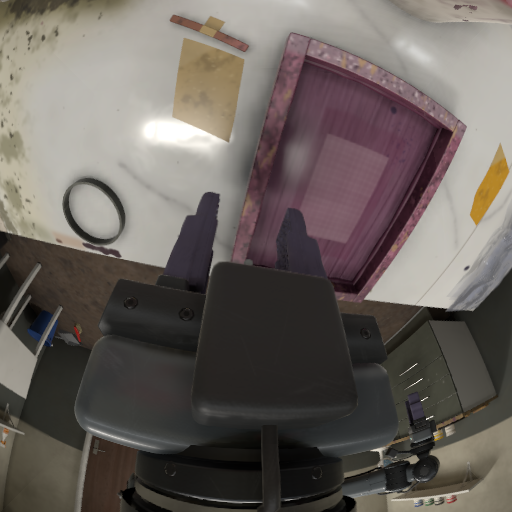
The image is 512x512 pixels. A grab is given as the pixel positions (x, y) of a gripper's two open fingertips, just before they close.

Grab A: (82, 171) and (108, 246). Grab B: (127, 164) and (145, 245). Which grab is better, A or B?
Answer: A

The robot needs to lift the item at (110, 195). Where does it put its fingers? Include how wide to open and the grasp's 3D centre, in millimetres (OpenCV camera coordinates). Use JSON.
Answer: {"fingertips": [[66, 180], [122, 241]], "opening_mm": 90, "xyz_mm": [-165, -45, 202]}

